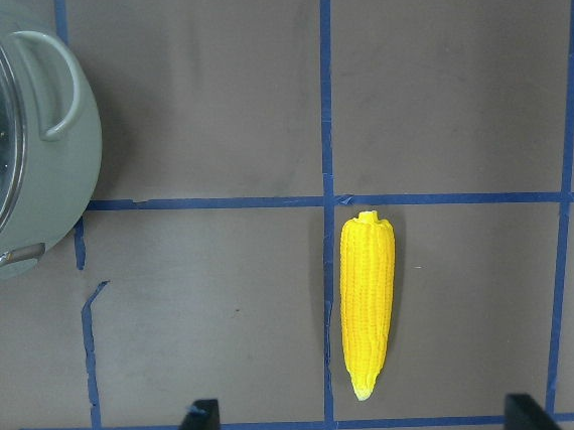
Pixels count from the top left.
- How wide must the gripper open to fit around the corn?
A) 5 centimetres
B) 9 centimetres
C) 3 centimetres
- A
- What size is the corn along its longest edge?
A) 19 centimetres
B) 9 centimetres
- A
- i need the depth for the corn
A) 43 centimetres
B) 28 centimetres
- A
